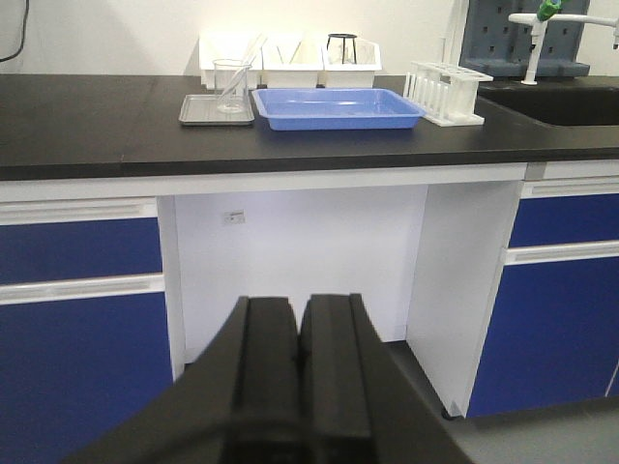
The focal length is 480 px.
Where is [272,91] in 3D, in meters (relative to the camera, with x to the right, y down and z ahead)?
(-0.057, -0.280, 1.096)

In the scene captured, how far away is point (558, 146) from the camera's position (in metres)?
0.868

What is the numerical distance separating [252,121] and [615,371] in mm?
1056

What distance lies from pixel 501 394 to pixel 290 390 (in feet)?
4.043

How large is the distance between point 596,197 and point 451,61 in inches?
29.55

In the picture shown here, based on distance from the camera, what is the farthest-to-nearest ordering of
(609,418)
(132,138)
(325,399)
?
(609,418)
(132,138)
(325,399)

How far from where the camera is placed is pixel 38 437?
92.2cm

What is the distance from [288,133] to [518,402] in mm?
863

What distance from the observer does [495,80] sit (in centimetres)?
145.2

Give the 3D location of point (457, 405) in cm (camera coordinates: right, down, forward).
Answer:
(40.1, 48.0, 120.1)

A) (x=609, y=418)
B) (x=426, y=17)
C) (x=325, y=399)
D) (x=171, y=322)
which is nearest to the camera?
(x=325, y=399)

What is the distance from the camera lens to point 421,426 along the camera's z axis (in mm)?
72

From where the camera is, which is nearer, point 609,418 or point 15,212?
point 15,212

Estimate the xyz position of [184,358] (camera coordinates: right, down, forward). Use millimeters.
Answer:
(-313, 404, 1336)

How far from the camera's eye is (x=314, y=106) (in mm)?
1091

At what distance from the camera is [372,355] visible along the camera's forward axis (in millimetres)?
91

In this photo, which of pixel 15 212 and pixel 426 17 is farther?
pixel 426 17

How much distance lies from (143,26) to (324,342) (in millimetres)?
1423

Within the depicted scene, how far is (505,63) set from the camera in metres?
1.486

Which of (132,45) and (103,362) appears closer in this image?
(103,362)

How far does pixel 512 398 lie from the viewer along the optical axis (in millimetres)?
1155

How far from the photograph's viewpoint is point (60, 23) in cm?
129.5

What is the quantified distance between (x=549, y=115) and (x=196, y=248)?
43.08 inches
